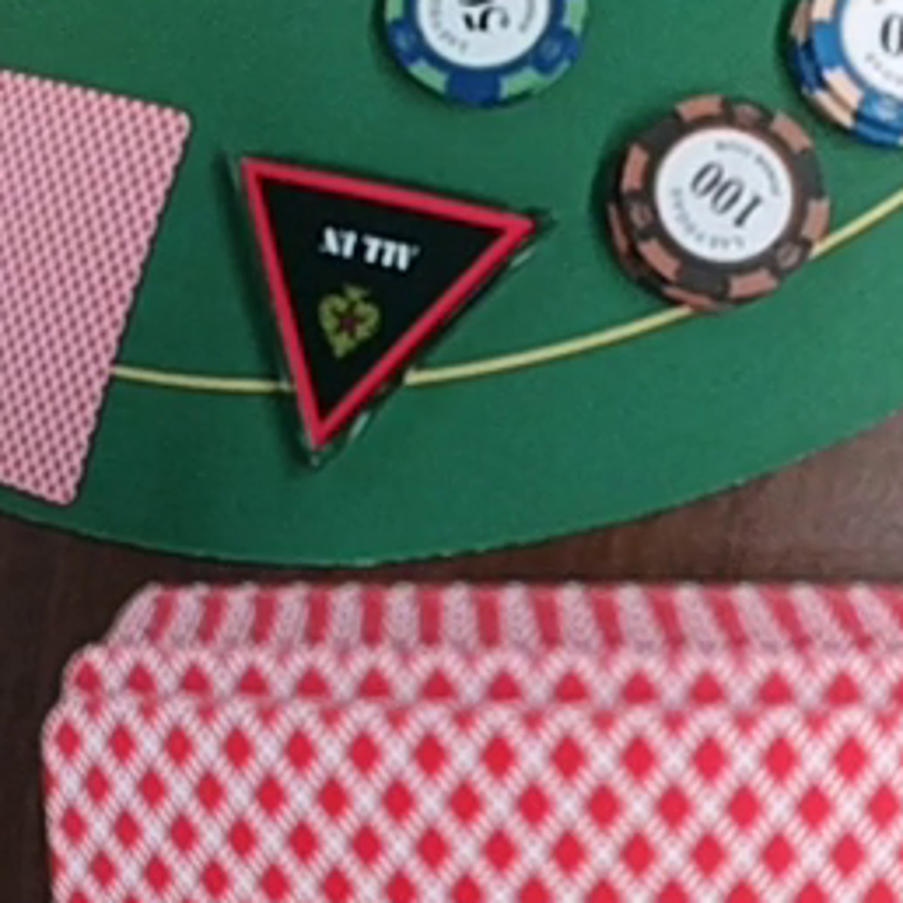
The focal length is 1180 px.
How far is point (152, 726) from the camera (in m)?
0.07
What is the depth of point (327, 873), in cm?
6.6
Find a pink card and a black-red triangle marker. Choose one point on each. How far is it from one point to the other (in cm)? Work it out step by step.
Pink card: at (47, 176), depth ~ 23.4 cm
Black-red triangle marker: at (372, 264), depth ~ 22.1 cm
Gap across the image ~ 8.0 cm
Depth gap = 23.4 - 22.1 = 1.3 cm
Straight-line distance = sqrt(gap across the image**2 + depth gap**2) = sqrt(8.0**2 + 1.3**2) = 8.1 cm
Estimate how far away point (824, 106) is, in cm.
21.5
